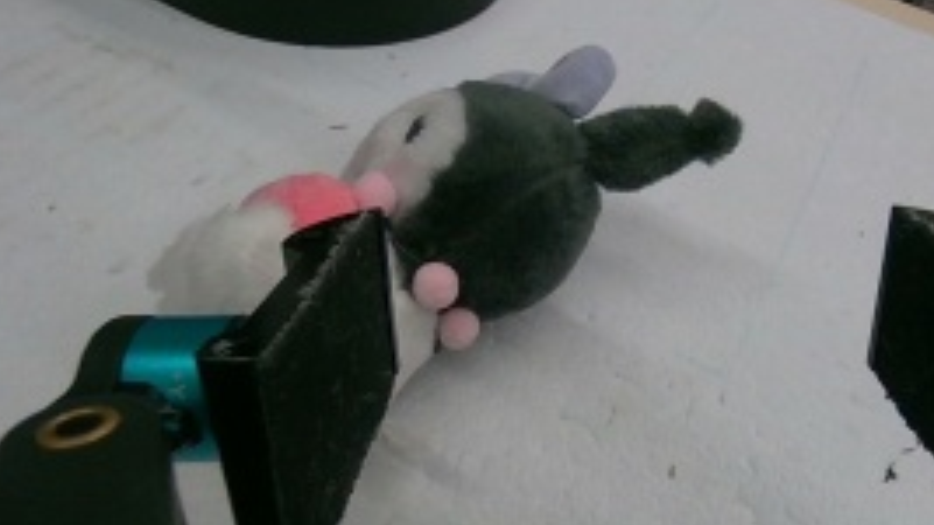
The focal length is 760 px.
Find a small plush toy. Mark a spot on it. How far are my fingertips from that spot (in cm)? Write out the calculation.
Where the fingertips would meet: at (632, 344), depth ≈ 11.2 cm
Small plush toy: at (484, 166), depth ≈ 16.1 cm
Ahead = object depth − fingertip depth = 16.1 − 11.2 = 4.9 cm
Right of the fingertips ≈ -2.8 cm
Down from the fingertips ≈ -3.5 cm
Total distance = √(ahead² + right² + down²) = √(4.9² + (-2.8)² + (-3.5)²) = 6.6 cm
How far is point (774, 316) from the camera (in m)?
0.223
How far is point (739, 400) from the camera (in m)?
0.201
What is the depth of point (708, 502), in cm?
18.0
